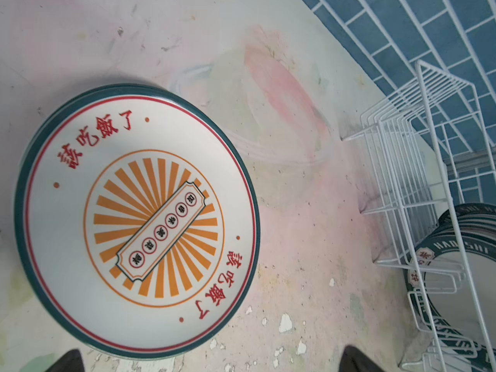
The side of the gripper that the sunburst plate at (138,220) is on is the left.
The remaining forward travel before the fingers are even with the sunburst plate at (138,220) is 10.5 centimeters.
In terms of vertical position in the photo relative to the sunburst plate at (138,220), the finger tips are further down.
